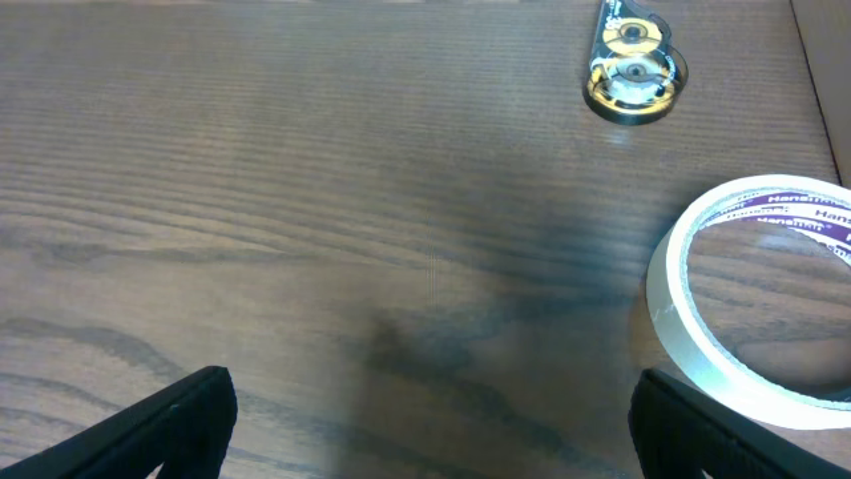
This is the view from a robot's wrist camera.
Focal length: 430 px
**Question:** From the camera's view, does putting your hand on the left side of the black-and-yellow correction tape dispenser and pushing move the black-and-yellow correction tape dispenser toward the white tape roll?
**Answer:** Yes

**Question:** If the white tape roll and the black-and-yellow correction tape dispenser swapped places, which one would move rightward in the picture, the black-and-yellow correction tape dispenser or the white tape roll?
**Answer:** The black-and-yellow correction tape dispenser

**Question:** A caption banner slides in from one edge of the photo. From which edge, bottom or top, must it come to cover the black-and-yellow correction tape dispenser before the white tape roll?
**Answer:** Top

